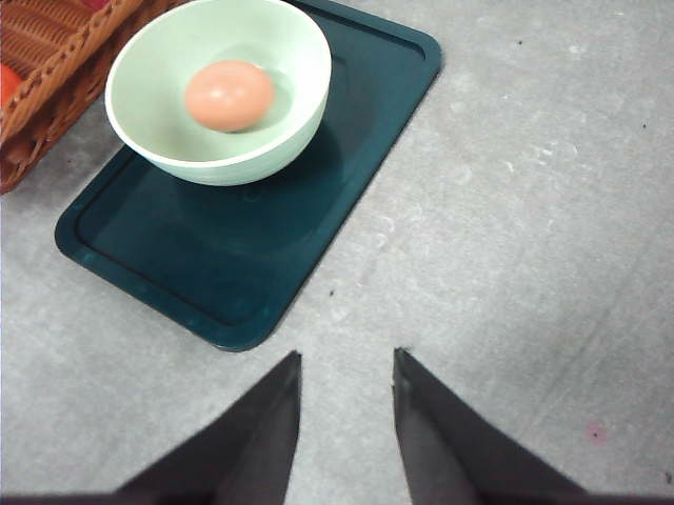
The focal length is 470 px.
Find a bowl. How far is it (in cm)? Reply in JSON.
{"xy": [270, 34], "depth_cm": 31.7}
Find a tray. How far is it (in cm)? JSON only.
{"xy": [221, 258], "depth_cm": 29.6}
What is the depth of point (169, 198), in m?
0.317
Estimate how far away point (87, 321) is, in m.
0.289
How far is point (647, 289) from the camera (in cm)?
27.5
